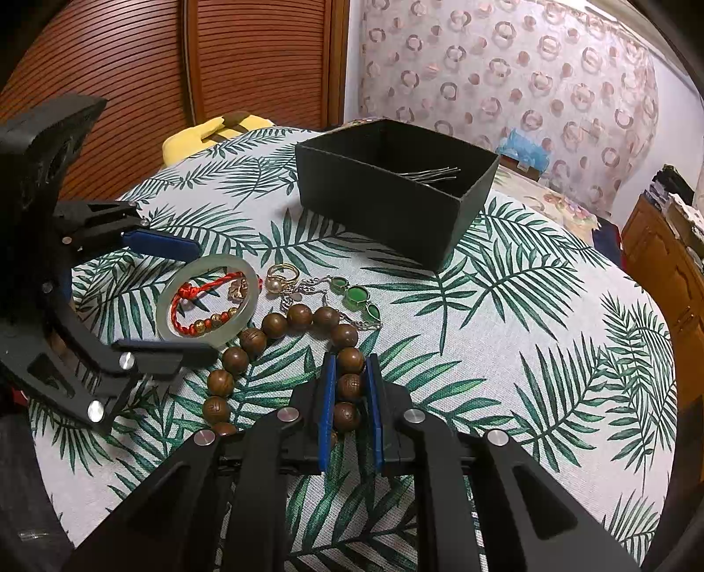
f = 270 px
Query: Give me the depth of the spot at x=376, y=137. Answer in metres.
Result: Somewhere near 0.240 metres.
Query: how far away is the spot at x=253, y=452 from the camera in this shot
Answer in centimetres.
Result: 6.0 centimetres.
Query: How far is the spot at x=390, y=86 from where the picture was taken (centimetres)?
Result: Depth: 163.5 centimetres.
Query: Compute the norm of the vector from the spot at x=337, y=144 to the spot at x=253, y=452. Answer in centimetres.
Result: It comes to 22.8 centimetres.
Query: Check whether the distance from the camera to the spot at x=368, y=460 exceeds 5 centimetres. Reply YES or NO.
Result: YES
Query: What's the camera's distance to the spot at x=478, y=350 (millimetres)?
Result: I'd estimate 136 millimetres.
